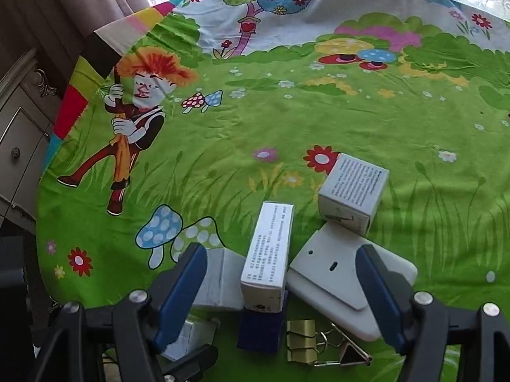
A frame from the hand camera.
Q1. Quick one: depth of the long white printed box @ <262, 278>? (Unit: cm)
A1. 13.2 cm

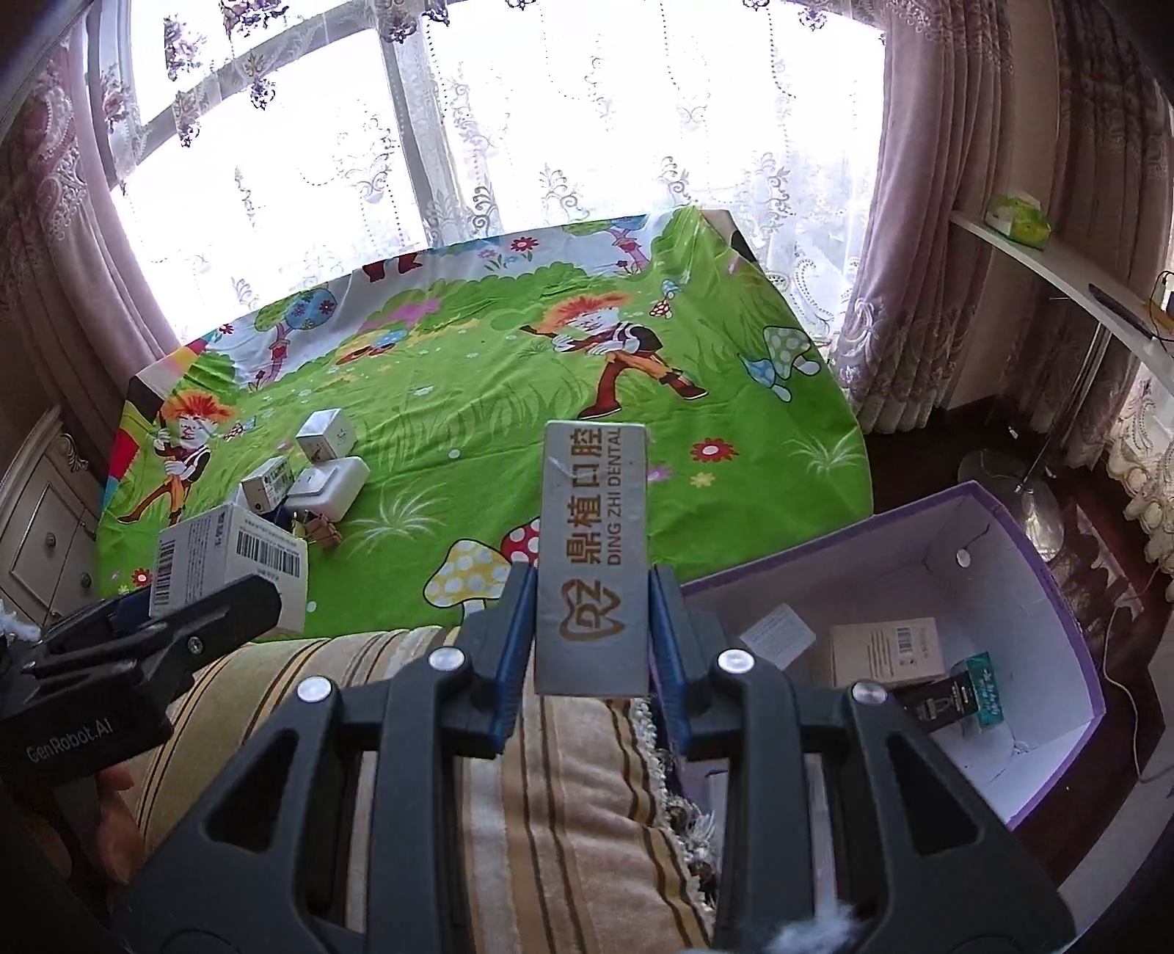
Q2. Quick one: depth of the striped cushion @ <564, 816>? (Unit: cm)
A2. 11.6 cm

